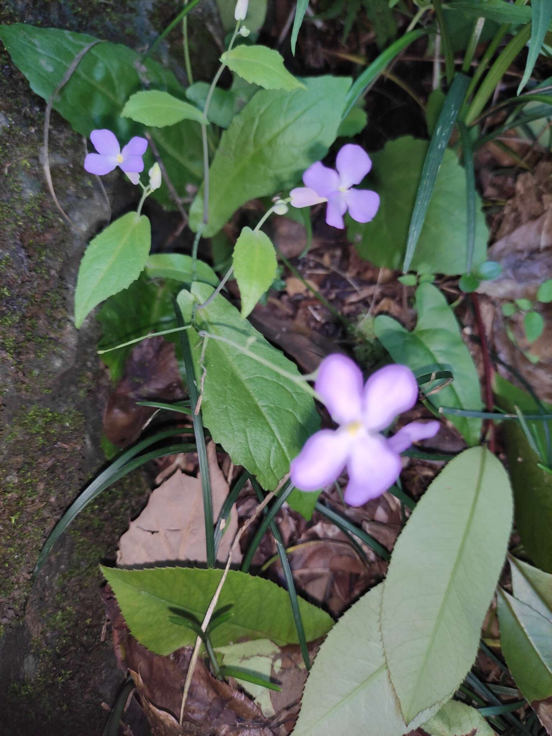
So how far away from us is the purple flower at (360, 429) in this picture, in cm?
14.1 centimeters.
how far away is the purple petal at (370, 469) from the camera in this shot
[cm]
13.4 centimeters.
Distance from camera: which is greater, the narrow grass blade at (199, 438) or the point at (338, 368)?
The narrow grass blade at (199, 438).
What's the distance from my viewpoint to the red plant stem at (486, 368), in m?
0.247 meters.
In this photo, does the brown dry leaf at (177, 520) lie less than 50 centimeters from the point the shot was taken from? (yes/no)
Yes.
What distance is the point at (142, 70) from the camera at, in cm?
22.0 centimeters.
